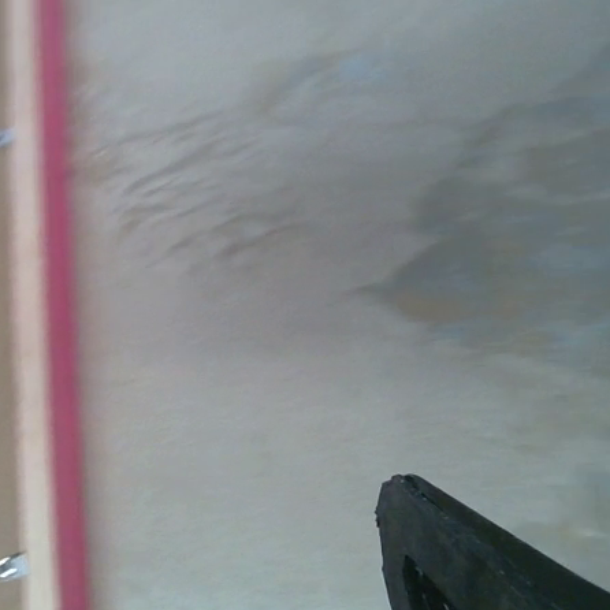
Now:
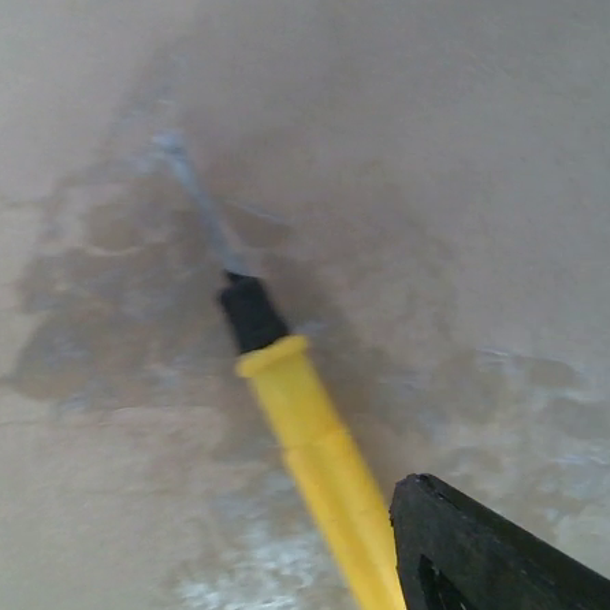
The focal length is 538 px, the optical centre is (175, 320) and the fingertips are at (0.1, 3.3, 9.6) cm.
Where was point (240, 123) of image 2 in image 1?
out of view
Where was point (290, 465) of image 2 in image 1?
out of view
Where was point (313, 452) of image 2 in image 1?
out of view
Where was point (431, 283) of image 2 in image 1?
out of view
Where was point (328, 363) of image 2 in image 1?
out of view
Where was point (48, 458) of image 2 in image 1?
[398, 378]
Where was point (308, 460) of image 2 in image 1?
out of view
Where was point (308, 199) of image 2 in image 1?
out of view
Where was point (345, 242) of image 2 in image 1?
out of view
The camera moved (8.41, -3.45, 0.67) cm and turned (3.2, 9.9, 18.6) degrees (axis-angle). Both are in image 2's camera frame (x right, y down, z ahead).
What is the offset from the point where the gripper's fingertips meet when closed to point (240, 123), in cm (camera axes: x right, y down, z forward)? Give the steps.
Match in image 1: out of view, so can't triangulate
Depth: about 15.7 cm
Right of the camera = (x - centre x) * depth / focal length = (240 - 175) * 15.7 / 538 = 1.9 cm
Down from the camera = (y - centre y) * depth / focal length = (123 - 320) * 15.7 / 538 = -5.7 cm
From the fingertips = (right, down, depth) - fingertips = (1.9, -5.7, 15.7) - (0.1, 3.3, 9.6) = (1.8, -9.0, 6.1) cm
Between the fingers? no
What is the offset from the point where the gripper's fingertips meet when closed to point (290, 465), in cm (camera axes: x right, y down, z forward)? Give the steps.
Match in image 1: out of view, so can't triangulate
Depth: about 13.5 cm
Right of the camera = (x - centre x) * depth / focal length = (290 - 175) * 13.5 / 538 = 2.9 cm
Down from the camera = (y - centre y) * depth / focal length = (465 - 320) * 13.5 / 538 = 3.6 cm
From the fingertips = (right, down, depth) - fingertips = (2.9, 3.6, 13.5) - (0.1, 3.3, 9.6) = (2.8, 0.3, 3.9) cm
Between the fingers? no
